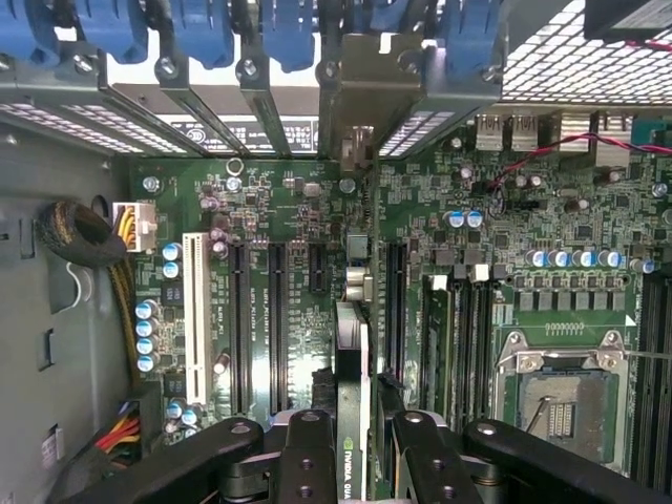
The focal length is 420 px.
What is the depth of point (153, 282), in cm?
21.2
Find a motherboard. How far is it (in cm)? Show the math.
Location: (500, 305)
Opposite edges: (138, 299), (641, 314)
Size in the image = √((641 - 138)² + (314 - 299)²) = 503 px
Real size ≈ 27.2 cm
Distance = focal length · real size / size in the image = 420 · 27.2 / 503 = 22.7 cm
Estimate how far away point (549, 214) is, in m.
0.220
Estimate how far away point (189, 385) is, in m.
0.206
